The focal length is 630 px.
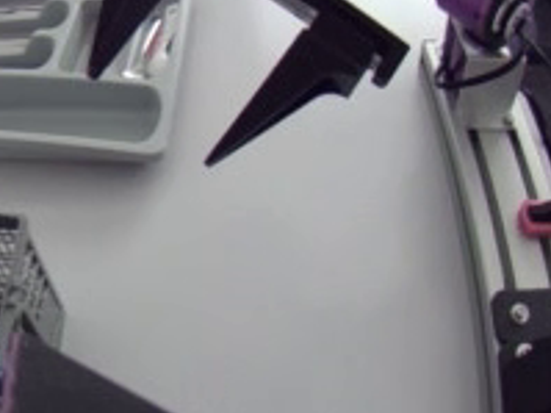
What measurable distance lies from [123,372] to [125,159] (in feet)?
0.605

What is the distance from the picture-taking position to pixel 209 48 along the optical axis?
64.9 cm

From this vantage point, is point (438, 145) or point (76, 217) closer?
point (76, 217)

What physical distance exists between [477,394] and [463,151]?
19.3 cm

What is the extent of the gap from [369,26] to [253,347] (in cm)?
25.6

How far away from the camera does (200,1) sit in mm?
703

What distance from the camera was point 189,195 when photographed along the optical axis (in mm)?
532

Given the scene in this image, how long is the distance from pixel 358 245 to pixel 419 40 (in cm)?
27.4

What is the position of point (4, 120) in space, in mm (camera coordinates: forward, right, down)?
(578, -268, -87)

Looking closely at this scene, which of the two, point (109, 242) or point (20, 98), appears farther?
point (20, 98)

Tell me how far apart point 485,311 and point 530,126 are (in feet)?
0.642

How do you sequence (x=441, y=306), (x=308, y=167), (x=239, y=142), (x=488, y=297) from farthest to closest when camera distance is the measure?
(x=308, y=167), (x=441, y=306), (x=488, y=297), (x=239, y=142)

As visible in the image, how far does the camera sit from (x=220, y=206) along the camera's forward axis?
0.525 m

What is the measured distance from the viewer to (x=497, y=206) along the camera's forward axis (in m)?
0.489

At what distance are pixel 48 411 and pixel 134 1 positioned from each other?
251mm

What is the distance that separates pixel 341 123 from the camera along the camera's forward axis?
586mm

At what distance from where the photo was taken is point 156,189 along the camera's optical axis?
21.03 inches

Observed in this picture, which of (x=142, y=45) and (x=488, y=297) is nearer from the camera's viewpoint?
(x=488, y=297)

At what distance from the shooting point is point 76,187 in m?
0.533

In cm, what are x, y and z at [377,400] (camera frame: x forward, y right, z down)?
(43.1, 8.0, 13.3)

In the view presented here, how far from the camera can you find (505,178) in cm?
50.1

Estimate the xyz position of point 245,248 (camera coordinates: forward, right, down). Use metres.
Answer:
(0.502, -0.024, 0.033)

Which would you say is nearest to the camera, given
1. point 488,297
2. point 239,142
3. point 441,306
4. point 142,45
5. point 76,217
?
point 239,142
